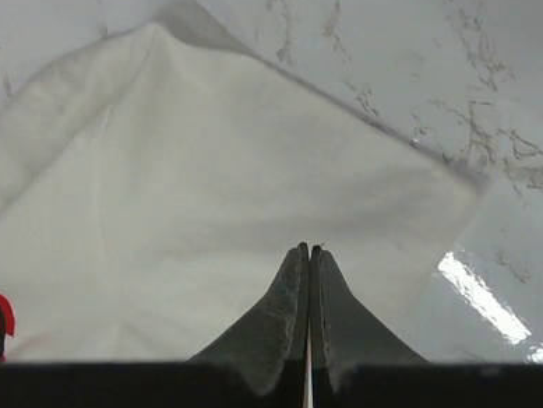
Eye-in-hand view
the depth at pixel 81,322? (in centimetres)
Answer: 39.0 centimetres
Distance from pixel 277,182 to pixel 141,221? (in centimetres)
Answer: 9.9 centimetres
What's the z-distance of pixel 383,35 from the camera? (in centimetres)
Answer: 23.9 centimetres
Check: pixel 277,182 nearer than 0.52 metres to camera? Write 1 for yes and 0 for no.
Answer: 1
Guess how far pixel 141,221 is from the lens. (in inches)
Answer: 13.3 inches
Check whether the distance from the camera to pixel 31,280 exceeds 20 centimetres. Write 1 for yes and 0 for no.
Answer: 1
